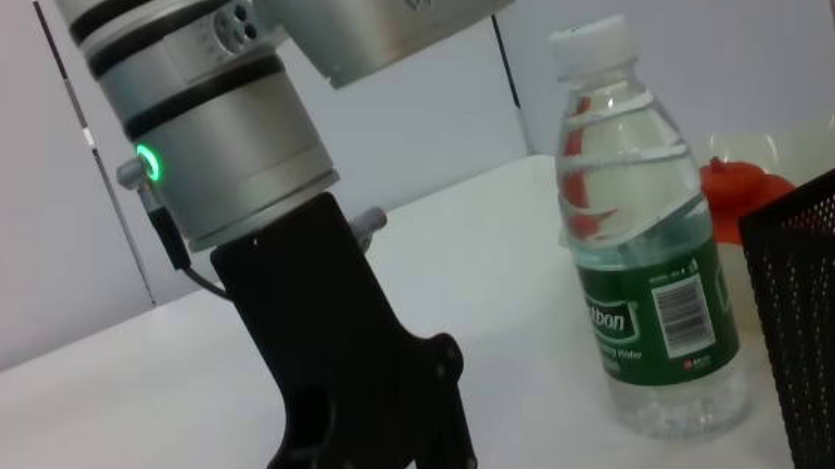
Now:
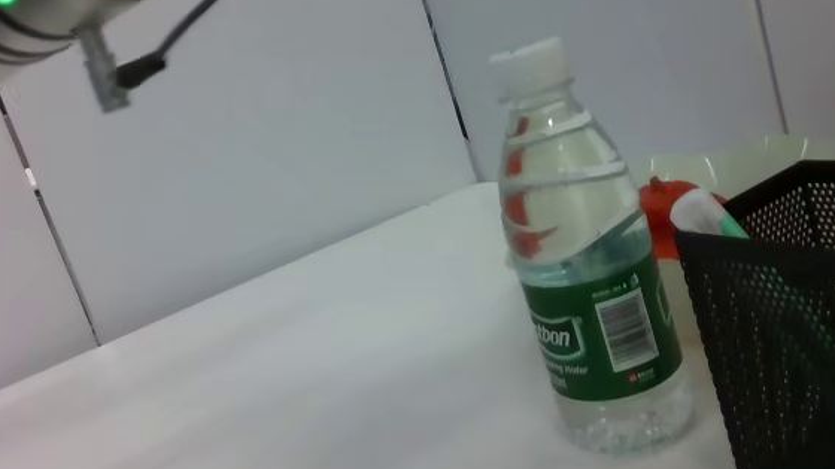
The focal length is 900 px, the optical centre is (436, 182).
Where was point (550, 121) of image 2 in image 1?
[611, 101]
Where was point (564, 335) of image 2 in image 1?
[618, 319]
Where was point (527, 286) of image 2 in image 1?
[581, 268]
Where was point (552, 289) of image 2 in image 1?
[608, 272]
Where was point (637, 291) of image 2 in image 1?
[695, 276]
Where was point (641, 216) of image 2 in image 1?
[703, 200]
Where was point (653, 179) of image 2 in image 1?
[714, 159]
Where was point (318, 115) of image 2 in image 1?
[371, 84]
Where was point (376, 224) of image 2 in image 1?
[427, 194]
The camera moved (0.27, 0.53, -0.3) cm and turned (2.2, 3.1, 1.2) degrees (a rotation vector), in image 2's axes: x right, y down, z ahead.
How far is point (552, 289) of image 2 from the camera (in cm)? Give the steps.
Match in image 1: (608, 272)
Lens distortion: small
Without the rotation = (608, 272) rotated by (-2.2, -3.1, -1.2) degrees = (561, 303)
Parallax in y = 303 - 289 = 14 px
Pixels from centre = 303 - 182 = 121 px
Depth = (focal length * move down - pixels from centre * move ahead) / parallax = (900 * 0.53 - 121 * (-0.3)) / 14 = (477 - (-36.3)) / 14 = 513.3 / 14 = 36.7 cm
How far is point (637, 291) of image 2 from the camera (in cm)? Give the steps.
Match in image 1: (695, 276)
Lens distortion: small
Without the rotation = (695, 276) rotated by (-2.2, -3.1, -1.2) degrees = (646, 305)
Parallax in y = 305 - 291 = 14 px
Pixels from centre = 305 - 182 = 123 px
Depth = (focal length * move down - pixels from centre * move ahead) / parallax = (900 * 0.53 - 123 * (-0.3)) / 14 = (477 - (-36.9)) / 14 = 513.9 / 14 = 36.7 cm
